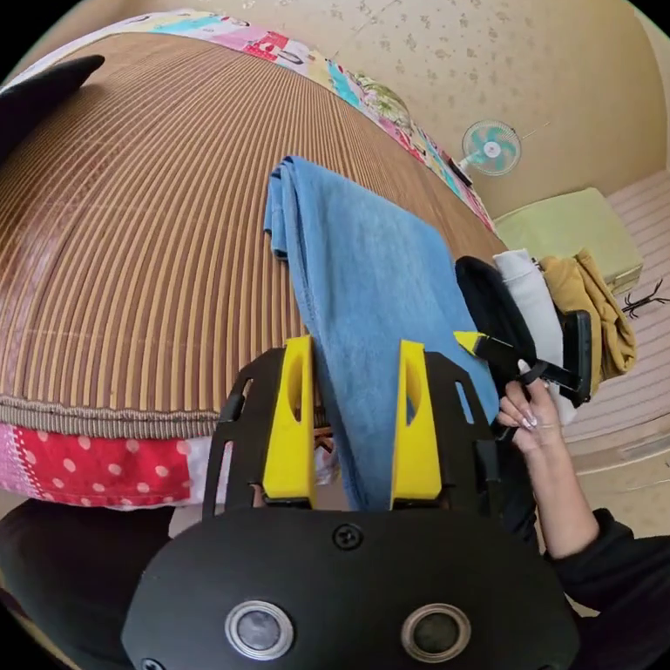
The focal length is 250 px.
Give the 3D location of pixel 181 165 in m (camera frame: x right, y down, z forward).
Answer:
(-0.144, -0.156, 0.172)

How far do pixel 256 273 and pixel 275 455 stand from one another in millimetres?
141

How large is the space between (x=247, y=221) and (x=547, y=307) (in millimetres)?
510

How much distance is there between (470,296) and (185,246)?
47.4 centimetres

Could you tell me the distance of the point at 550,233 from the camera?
147.5cm

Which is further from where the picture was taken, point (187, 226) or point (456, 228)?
point (456, 228)

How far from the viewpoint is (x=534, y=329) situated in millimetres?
368

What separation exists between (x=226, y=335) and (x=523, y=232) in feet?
7.97

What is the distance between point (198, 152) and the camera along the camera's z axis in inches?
7.35

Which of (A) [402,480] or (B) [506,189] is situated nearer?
(A) [402,480]

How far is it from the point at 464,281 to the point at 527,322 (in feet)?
0.49

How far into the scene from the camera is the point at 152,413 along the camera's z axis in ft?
0.35

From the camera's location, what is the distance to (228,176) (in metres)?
0.20

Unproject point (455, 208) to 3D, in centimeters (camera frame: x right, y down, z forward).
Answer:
(41.6, -45.4, 74.3)

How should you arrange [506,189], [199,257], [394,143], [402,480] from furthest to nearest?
[506,189] > [394,143] > [199,257] > [402,480]

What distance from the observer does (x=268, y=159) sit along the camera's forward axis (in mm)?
237

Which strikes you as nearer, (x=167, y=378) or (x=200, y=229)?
(x=167, y=378)

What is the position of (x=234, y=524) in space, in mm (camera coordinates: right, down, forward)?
(-25, 44, 46)

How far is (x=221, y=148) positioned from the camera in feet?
0.67

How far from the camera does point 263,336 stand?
162 mm

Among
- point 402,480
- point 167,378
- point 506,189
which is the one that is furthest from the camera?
point 506,189

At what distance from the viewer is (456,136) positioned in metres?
1.15

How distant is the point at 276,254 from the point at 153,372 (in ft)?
0.40
